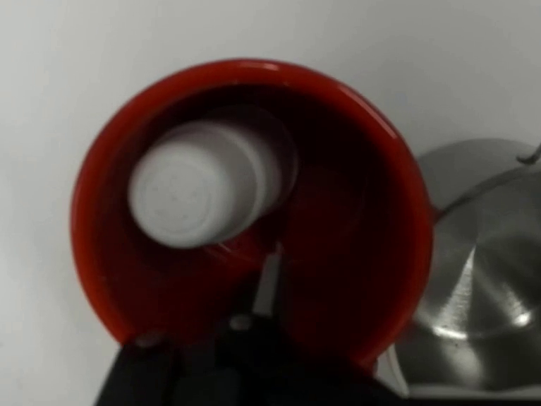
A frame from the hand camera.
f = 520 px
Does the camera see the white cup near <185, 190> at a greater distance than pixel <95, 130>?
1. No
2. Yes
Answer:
1
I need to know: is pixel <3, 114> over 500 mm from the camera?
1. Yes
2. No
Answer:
2
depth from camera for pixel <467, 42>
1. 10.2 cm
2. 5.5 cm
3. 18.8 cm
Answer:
3
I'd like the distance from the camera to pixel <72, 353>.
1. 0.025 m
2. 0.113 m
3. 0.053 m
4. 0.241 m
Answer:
4
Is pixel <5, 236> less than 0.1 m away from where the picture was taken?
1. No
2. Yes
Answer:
1
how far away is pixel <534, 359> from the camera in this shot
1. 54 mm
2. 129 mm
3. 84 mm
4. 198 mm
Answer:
4
